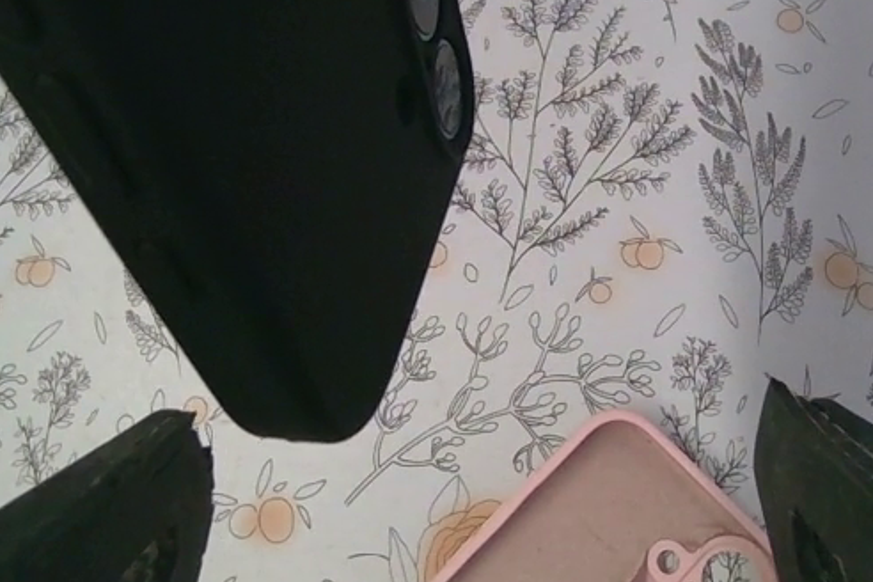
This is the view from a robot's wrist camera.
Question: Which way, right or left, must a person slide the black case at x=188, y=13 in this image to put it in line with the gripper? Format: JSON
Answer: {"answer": "right"}

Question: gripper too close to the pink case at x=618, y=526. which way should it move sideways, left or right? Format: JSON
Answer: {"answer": "left"}

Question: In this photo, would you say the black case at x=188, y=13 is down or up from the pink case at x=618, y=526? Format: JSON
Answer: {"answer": "up"}

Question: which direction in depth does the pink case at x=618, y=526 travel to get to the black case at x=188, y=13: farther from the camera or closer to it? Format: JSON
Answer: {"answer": "closer"}

